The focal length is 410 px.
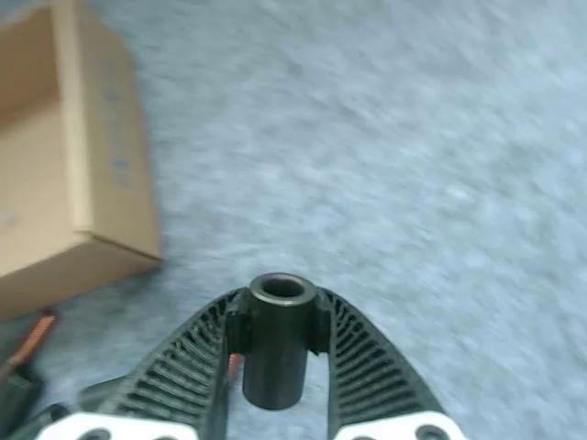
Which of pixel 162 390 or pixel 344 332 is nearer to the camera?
pixel 162 390

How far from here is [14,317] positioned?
0.788 ft

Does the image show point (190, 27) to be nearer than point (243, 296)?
No

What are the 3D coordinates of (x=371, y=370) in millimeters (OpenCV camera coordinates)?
(15, 33, 90)

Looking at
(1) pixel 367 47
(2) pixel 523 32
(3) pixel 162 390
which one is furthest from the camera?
(1) pixel 367 47

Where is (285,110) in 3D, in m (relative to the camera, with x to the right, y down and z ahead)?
(-0.009, -0.058, 0.219)

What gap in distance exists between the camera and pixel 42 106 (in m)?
0.282

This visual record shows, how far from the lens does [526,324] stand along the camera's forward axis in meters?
0.157

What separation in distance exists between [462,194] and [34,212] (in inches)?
9.75

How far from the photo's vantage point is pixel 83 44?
21.5 cm

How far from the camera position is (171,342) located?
96 millimetres

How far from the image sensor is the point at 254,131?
22.2 cm

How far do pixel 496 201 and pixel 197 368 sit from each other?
13.8 cm

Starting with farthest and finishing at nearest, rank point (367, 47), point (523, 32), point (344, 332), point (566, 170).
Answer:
point (367, 47) > point (523, 32) > point (566, 170) > point (344, 332)

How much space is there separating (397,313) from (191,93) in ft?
0.562

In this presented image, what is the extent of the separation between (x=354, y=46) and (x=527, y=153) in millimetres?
101

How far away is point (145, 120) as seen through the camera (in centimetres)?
25.1

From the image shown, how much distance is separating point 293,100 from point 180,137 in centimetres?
7.0

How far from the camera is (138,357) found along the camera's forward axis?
206mm

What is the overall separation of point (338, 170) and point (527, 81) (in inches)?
3.58

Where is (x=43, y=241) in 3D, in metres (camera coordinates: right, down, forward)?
(-0.154, 0.013, 0.247)

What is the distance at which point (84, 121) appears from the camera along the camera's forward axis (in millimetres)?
198
